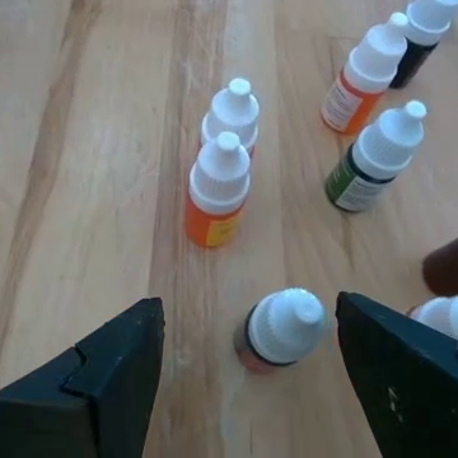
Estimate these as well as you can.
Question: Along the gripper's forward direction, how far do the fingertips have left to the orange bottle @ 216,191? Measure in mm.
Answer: 17

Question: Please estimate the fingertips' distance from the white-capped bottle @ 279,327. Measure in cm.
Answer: 1.4

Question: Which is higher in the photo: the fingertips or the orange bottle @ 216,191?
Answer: the orange bottle @ 216,191

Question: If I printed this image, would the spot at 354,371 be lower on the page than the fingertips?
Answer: yes

